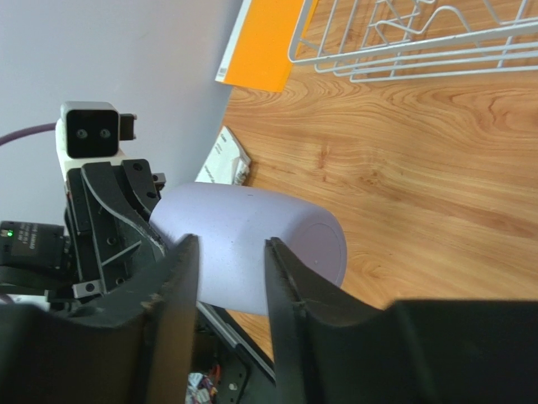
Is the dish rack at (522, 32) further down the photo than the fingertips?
no
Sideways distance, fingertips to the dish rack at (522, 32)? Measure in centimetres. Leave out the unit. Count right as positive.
+25.8
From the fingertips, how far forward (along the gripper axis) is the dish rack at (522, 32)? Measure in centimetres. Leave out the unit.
23.7
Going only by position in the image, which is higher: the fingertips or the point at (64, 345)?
the fingertips
